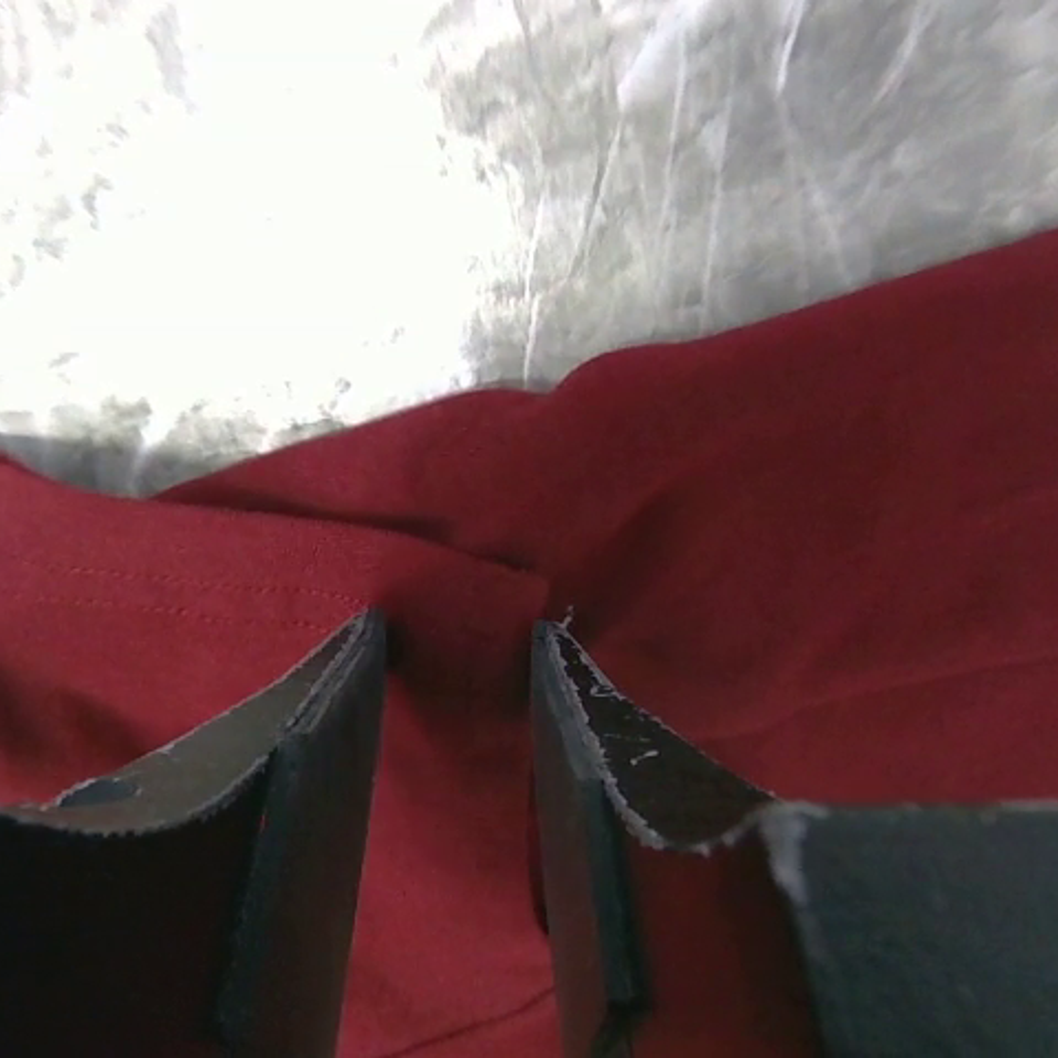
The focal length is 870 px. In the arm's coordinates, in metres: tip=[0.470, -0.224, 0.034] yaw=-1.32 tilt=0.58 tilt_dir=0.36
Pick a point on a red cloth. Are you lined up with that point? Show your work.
Red cloth: pixel (873, 534)
Where the gripper would land: (461, 618)
Offset right in the image ≈ 0.072 m
Offset up in the image ≈ 0.018 m
Image right, in the arm's axes = (cos(yaw), sin(yaw)) = (cos(-1.32), sin(-1.32)) = (0.248, -0.969)
Image up, in the arm's axes = (-sin(yaw), cos(yaw)) = (0.969, 0.248)
Move = offset right * image right + offset up * image up = 0.072 * (0.248, -0.969) + 0.018 * (0.969, 0.248) = (0.035, -0.065) m
Goal = tip + move = (0.470, -0.224) + (0.035, -0.065) = (0.505, -0.289) m
Distance to move = sqrt(0.035^2 + (-0.065)^2) = 0.074 m
Lined up (within 0.02 m)? 0.074 >= 0.02, so no
